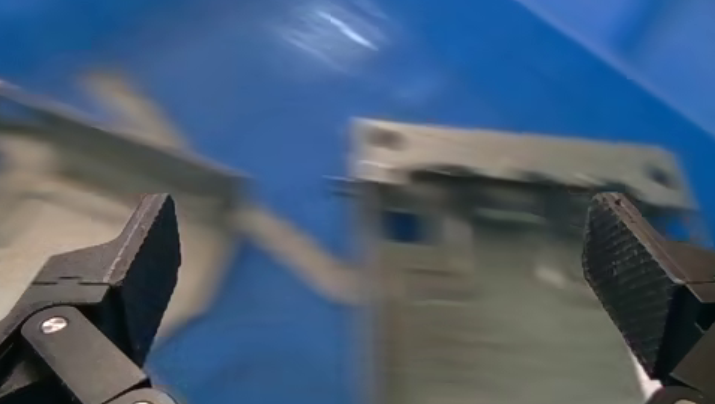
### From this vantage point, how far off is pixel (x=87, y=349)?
about 0.095 m

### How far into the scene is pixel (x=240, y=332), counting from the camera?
about 0.212 m

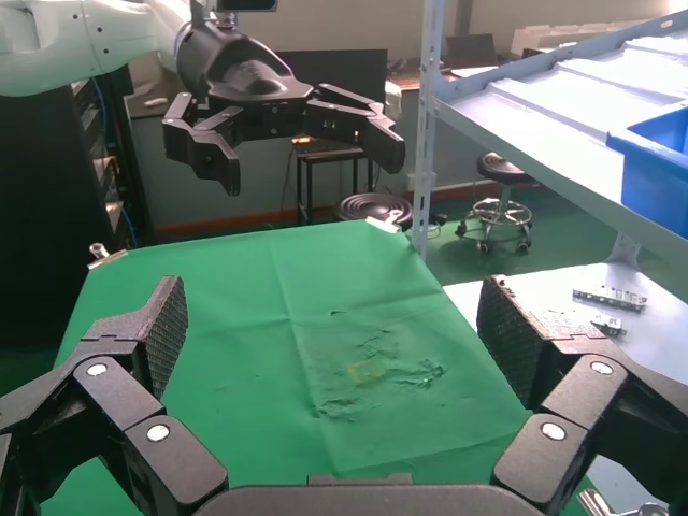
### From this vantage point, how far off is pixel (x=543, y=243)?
about 2.715 m

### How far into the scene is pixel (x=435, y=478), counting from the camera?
about 0.497 m

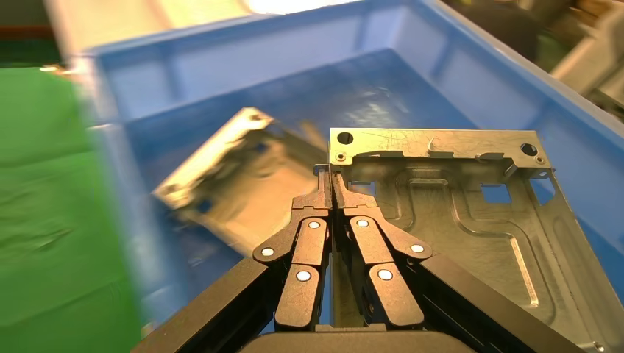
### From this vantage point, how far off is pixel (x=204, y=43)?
about 0.295 m

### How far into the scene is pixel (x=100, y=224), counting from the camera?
about 0.513 m

